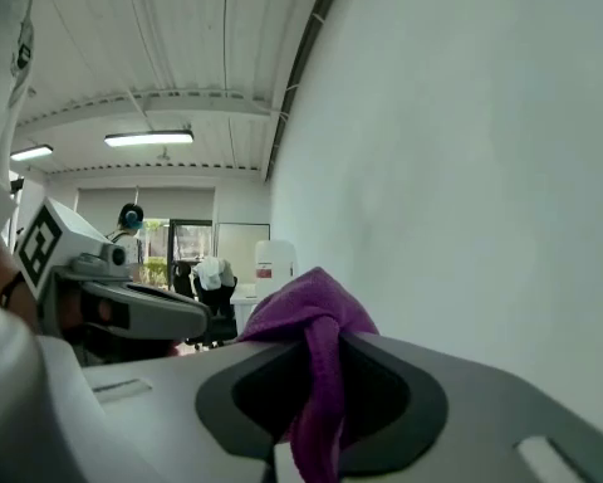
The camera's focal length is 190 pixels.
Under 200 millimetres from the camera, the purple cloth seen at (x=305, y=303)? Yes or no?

Yes

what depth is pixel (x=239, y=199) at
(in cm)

411 centimetres or so.

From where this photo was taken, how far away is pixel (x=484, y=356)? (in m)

The depth is 0.16 metres.

